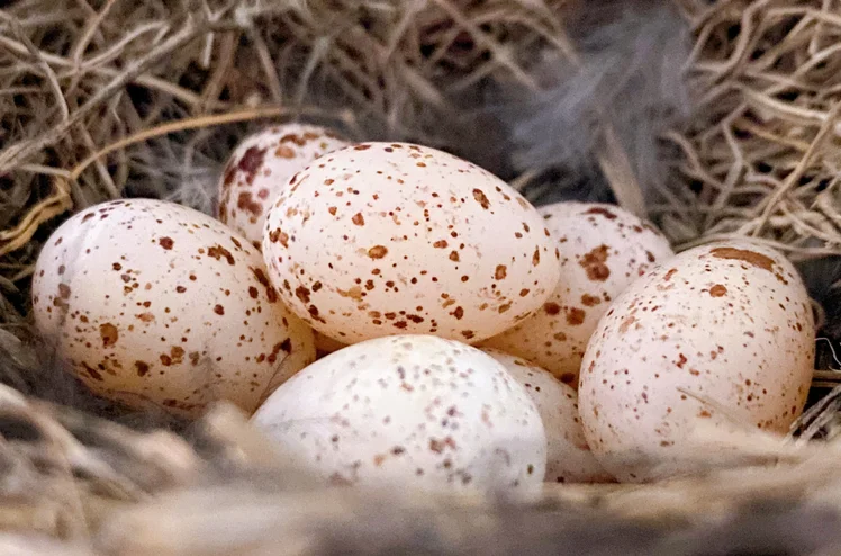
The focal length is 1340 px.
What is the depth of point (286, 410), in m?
0.071
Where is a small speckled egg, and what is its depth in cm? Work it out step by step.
Pixel: (407, 247)
Opposite edges: (265, 231), (555, 262)
Size in the image = √((555 - 265)² + (262 - 231)²) = 292 px
True size ≈ 1.7 cm
Depth = focal length · true size / size in the image = 1340 · 1.7 / 292 = 7.8 cm
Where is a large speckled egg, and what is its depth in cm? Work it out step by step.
Pixel: (408, 419)
Opposite edges: (262, 405), (543, 432)
Size in the image = √((543 - 262)² + (432 - 405)²) = 282 px
True size ≈ 1.4 cm
Depth = focal length · true size / size in the image = 1340 · 1.4 / 282 = 6.7 cm
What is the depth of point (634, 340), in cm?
7.7
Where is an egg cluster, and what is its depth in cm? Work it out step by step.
Pixel: (426, 321)
Opposite edges: (38, 276), (808, 366)
Size in the image = √((808 - 38)² + (366 - 276)²) = 775 px
True size ≈ 4.5 cm
Depth = focal length · true size / size in the image = 1340 · 4.5 / 775 = 7.8 cm
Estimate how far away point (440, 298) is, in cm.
7.8
